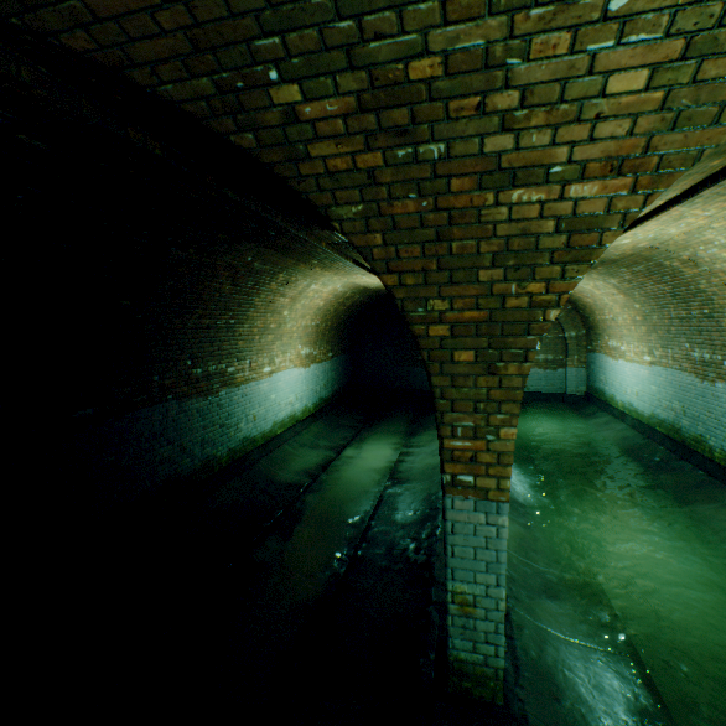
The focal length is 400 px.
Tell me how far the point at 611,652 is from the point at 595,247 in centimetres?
434

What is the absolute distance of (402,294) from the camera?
8.44 feet

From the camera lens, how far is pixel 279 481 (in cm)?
870

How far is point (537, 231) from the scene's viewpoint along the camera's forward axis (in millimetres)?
2174

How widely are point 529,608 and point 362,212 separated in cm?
468

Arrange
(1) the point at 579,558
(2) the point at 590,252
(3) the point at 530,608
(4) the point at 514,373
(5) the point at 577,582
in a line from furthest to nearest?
(1) the point at 579,558 → (5) the point at 577,582 → (3) the point at 530,608 → (4) the point at 514,373 → (2) the point at 590,252

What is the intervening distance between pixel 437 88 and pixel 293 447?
972 centimetres

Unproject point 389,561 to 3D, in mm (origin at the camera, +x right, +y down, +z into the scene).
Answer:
(368, 2835, 5717)

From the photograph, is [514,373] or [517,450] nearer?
[514,373]

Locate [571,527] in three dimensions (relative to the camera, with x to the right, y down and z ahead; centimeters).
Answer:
(360, 284, 700)

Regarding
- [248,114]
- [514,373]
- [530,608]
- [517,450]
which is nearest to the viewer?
[248,114]

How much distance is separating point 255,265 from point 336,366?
8.85m

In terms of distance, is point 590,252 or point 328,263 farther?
point 328,263

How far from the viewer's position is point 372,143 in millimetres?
1932

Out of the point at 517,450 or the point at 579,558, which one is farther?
the point at 517,450

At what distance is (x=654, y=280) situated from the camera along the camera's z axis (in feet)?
28.3

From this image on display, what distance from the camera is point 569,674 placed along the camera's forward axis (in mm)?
3834

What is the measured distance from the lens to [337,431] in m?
12.7

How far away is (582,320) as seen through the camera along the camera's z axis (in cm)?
1571

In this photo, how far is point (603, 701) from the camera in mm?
3627

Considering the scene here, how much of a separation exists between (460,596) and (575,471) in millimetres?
7874

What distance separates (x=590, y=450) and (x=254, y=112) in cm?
1189

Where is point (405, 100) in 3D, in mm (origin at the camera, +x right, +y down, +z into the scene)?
(186, -1163, 1745)
